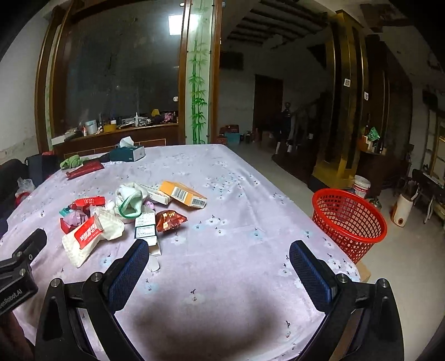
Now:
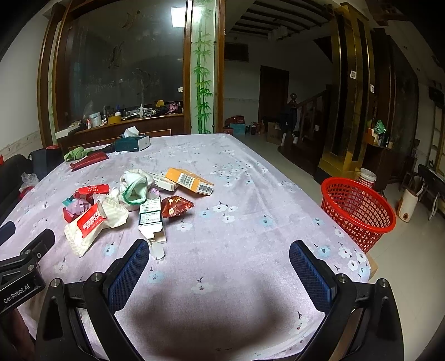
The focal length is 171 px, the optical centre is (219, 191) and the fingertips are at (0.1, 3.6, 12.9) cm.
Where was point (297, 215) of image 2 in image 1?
[287, 228]
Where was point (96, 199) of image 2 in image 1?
[92, 212]
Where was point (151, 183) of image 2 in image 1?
[145, 196]
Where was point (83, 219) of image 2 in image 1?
[80, 231]
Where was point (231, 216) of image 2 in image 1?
[223, 229]
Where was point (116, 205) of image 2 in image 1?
[112, 218]
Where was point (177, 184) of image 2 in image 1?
[171, 198]
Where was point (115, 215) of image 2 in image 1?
[111, 228]
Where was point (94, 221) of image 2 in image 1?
[92, 233]
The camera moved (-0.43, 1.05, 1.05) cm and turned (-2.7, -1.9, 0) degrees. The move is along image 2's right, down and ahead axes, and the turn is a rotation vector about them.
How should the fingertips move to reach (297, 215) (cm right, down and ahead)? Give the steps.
Match in image 1: (287, 228)
Lens distortion: small
With the camera's turn undone = (287, 228) rotated by (2.7, 1.9, 0) degrees = (293, 220)
Parallax in y = 220 - 215 = 5 px, too small to triangulate
Depth ≈ 26.8 cm
Right of the camera ≈ 13.3 cm
Down from the camera ≈ 4.0 cm
Offset = (right, down, depth) - fingertips = (13.3, 4.0, 26.8) - (0.1, 3.6, 12.9) = (13.2, 0.4, 13.9) cm
Would the fingertips close on that exact spot? no
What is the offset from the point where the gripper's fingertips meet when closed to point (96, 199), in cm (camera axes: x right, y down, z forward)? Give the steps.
Match in image 1: (92, 212)
Lens distortion: too large to triangulate
Depth ≈ 25.4 cm
Right of the camera ≈ -22.5 cm
Down from the camera ≈ 1.4 cm
Offset = (right, down, depth) - fingertips = (-22.5, 1.4, 25.4) - (0.1, 3.6, 12.9) = (-22.6, -2.2, 12.5) cm
Would the fingertips close on that exact spot? no
